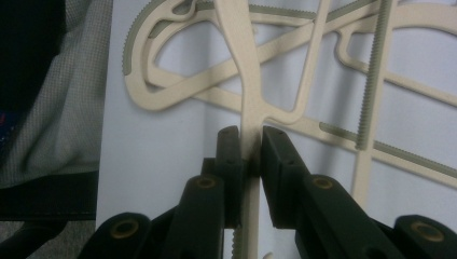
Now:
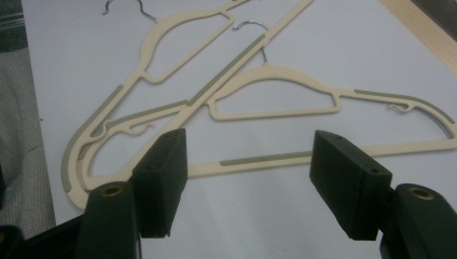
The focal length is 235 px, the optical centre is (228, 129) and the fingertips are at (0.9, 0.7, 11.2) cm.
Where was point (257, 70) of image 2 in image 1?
[438, 10]
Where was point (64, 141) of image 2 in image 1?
[138, 5]
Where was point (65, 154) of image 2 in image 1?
[134, 24]
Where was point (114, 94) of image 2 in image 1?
out of view
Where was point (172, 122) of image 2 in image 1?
[284, 39]
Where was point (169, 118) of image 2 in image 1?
[281, 30]
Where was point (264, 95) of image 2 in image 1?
[425, 55]
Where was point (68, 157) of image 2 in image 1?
[137, 29]
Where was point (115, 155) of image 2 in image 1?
[194, 52]
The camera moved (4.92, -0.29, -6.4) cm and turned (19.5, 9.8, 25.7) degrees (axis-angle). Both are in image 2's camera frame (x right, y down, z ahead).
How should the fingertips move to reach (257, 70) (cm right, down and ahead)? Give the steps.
Match in image 1: (438, 10)
Lens distortion: small
Corrected for the turn = (438, 10) rotated by (-19.5, -9.8, -25.7) degrees = (315, 52)
Parallax in x = 315 - 257 = 58 px
Pixels from centre = 315 - 228 = 87 px
Depth = (focal length × move right - pixels from centre × move ahead) / parallax = (235 × 4.92 - 87 × (-6.4)) / 58 = (1156.2 - (-556.8)) / 58 = 1713 / 58 = 29.5 cm
Right of the camera = (x - centre x) × depth / focal length = (257 - 228) × 29.5 / 235 = 3.6 cm
Down from the camera = (y - centre y) × depth / focal length = (70 - 129) × 29.5 / 235 = -7.4 cm
From the fingertips = (right, down, depth) - fingertips = (3.6, -7.4, 29.5) - (0.9, 0.7, 11.2) = (2.7, -8.1, 18.3) cm
Would the fingertips close on that exact spot? no
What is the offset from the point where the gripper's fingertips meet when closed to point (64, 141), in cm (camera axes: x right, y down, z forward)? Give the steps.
Match in image 1: (138, 5)
Lens distortion: small
Corrected for the turn = (138, 5) rotated by (-19.5, -9.8, -25.7) degrees = (70, 144)
Parallax in x = 70 - 64 = 6 px, too small to triangulate
Estimated depth ≈ 22.9 cm
Right of the camera = (x - centre x) × depth / focal length = (64 - 228) × 22.9 / 235 = -16.0 cm
Down from the camera = (y - centre y) × depth / focal length = (141 - 129) × 22.9 / 235 = 1.2 cm
From the fingertips = (right, down, depth) - fingertips = (-16.0, 1.2, 22.9) - (0.9, 0.7, 11.2) = (-16.9, 0.5, 11.7) cm
Would the fingertips close on that exact spot? no
